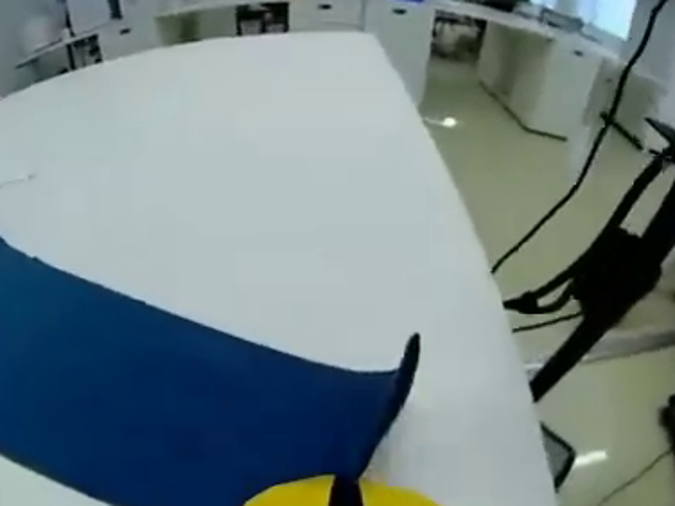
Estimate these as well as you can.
**Question:** Tell me how far into the scene the spot at x=657, y=327 sits, measured from the camera.
[A] 221.5 cm [B] 61.7 cm [C] 116.9 cm
**Answer:** [C] 116.9 cm

**Question:** What's the distance to the spot at x=196, y=275 from the camera position?
[A] 23.8 cm [B] 42.8 cm
**Answer:** [A] 23.8 cm

**Question:** What's farther from the viewpoint: the table at x=228, y=146 or the blue sleeve at x=157, y=397?
[A] the blue sleeve [B] the table
**Answer:** [B] the table

**Question:** Could you work out the distance between the blue sleeve at x=157, y=397 and the table at x=228, y=146?
[A] 27.4 cm [B] 94.1 cm [C] 50.8 cm
**Answer:** [A] 27.4 cm

**Question:** What distance is the spot at x=47, y=126 from the camera at?
[A] 88.1 cm [B] 48.5 cm [C] 160.0 cm [D] 26.7 cm
**Answer:** [B] 48.5 cm

